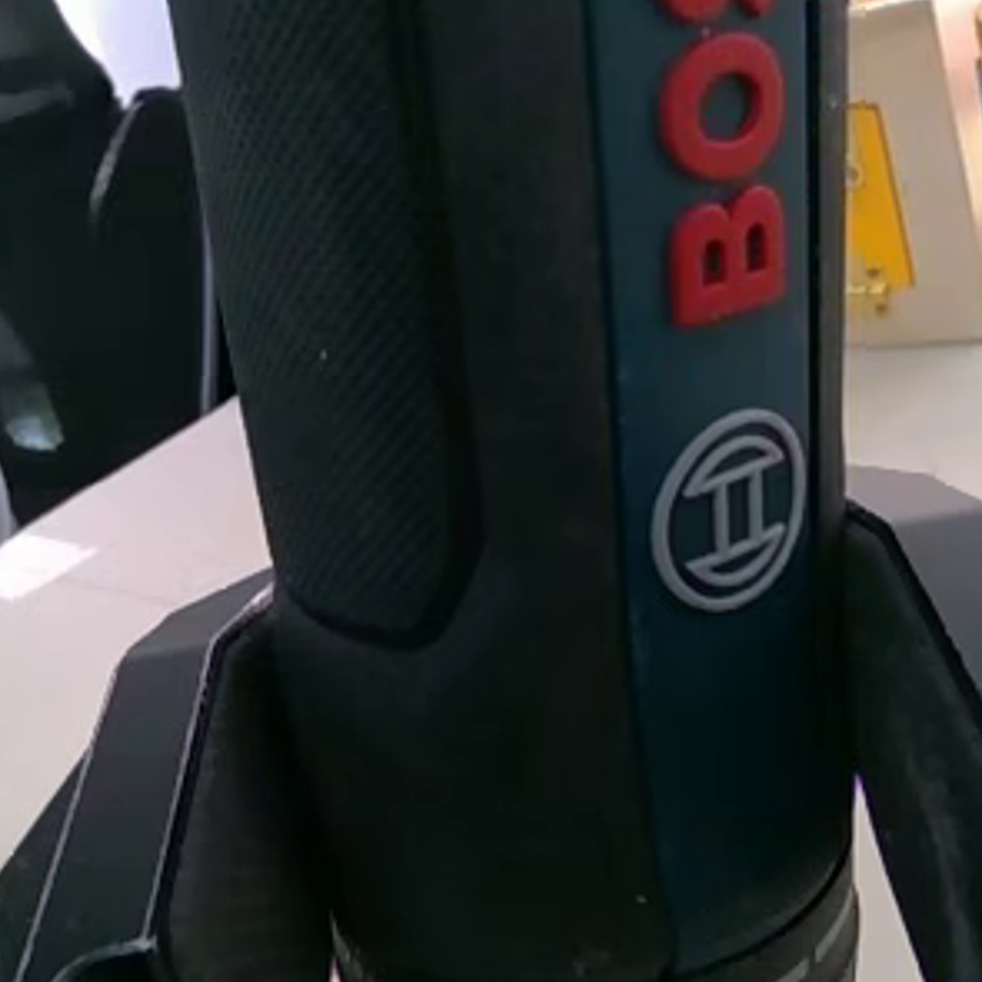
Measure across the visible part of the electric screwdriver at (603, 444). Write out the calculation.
Real size: about 3.4 cm
Opposite edges: (251, 448), (840, 442)
Apparent size = sqrt((840 - 251)^2 + (448 - 442)^2) = 589 px
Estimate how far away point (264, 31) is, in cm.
6.4
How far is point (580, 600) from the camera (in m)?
0.069
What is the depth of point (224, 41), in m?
0.065
